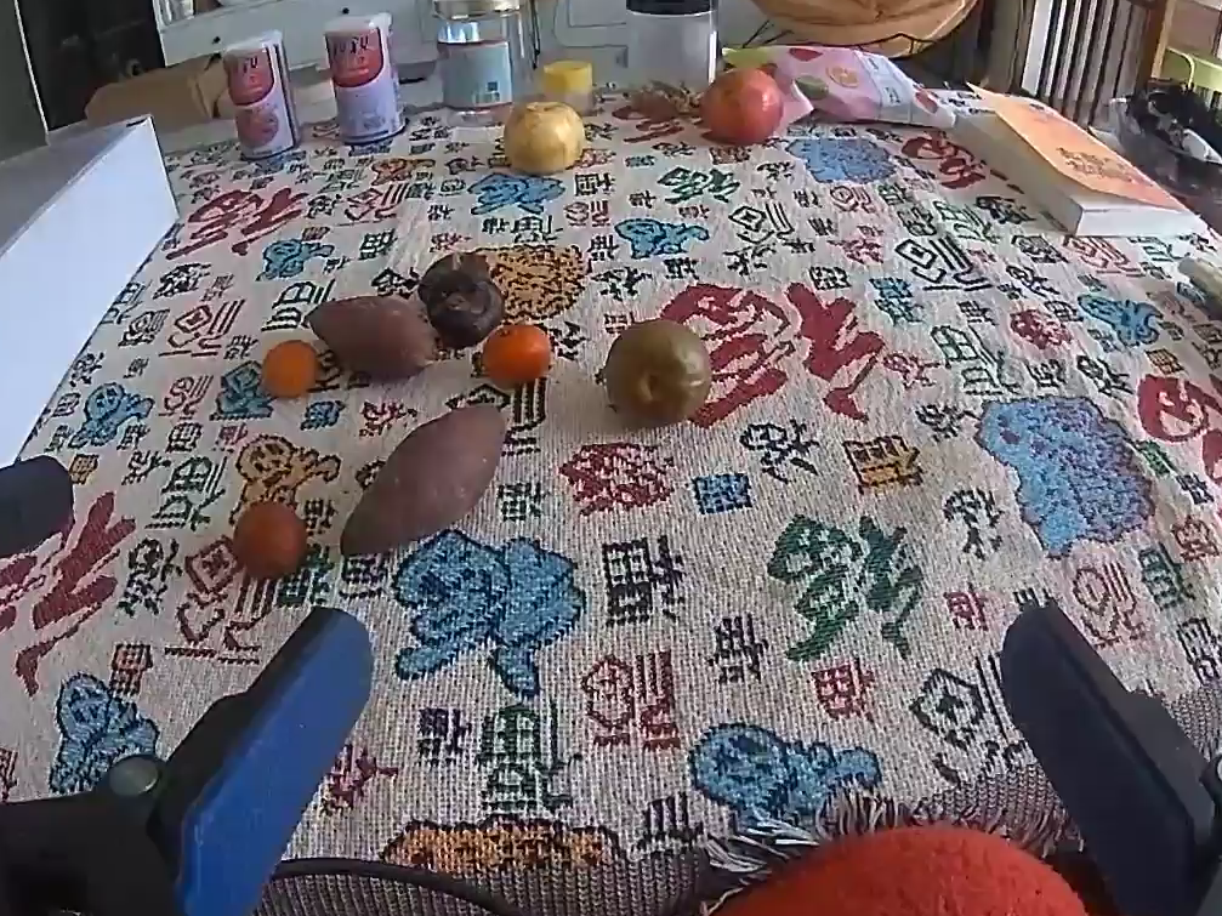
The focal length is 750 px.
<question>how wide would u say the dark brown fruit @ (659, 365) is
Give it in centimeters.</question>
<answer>Maybe 4.7 cm.</answer>
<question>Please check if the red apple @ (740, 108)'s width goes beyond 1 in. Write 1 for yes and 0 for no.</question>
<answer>1</answer>
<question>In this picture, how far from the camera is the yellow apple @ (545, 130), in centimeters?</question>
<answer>Maybe 53.2 cm.</answer>
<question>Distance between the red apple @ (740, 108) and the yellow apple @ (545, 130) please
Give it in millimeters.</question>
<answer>Close to 161 mm.</answer>
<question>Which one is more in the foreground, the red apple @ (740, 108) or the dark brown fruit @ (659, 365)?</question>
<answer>The dark brown fruit is in front.</answer>
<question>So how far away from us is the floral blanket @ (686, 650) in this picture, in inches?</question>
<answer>It's roughly 10.0 in from the lens.</answer>
